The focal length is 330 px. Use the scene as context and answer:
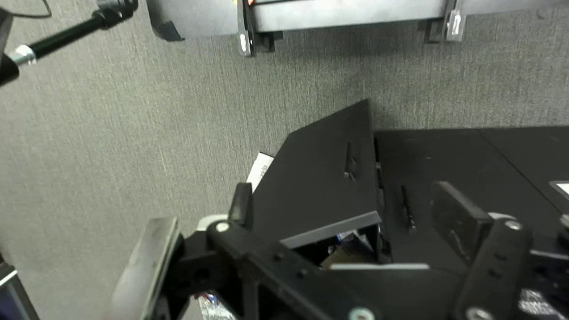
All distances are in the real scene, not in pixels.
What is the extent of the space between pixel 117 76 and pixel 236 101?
538 millimetres

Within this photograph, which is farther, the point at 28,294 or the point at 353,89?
the point at 28,294

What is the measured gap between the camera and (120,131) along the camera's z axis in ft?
4.98

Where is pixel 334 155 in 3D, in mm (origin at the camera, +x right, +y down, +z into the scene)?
(119, -12, 773)

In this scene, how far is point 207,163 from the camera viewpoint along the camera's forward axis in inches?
58.52

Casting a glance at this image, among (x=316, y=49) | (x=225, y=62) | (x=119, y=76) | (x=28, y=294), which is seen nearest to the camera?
(x=316, y=49)

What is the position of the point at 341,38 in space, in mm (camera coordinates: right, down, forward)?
(201, -432, 1160)

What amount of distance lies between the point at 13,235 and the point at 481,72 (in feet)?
8.41

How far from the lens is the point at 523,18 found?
103.0 centimetres

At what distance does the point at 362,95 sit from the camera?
122.2cm

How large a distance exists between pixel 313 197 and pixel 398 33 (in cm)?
78.6

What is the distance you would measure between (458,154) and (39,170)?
1950mm

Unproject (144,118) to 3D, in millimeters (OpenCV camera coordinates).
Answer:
(-621, -183, 1463)

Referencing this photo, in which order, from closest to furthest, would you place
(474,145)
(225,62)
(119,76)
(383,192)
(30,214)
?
(383,192) < (474,145) < (225,62) < (119,76) < (30,214)

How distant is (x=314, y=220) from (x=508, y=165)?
631 millimetres

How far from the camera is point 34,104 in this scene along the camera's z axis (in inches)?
61.49

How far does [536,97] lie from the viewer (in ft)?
3.63

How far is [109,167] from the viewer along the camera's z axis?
1615mm

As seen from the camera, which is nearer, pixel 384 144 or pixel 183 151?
pixel 384 144

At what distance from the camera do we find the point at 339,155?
2.486ft

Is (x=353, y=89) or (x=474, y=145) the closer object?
(x=474, y=145)

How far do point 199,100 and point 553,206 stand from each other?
3.914ft

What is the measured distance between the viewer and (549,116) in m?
1.12
